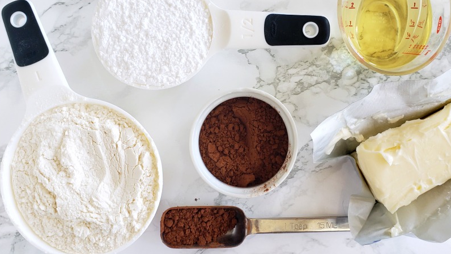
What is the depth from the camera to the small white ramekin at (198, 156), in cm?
32.9
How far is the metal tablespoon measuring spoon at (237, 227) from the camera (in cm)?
33.9
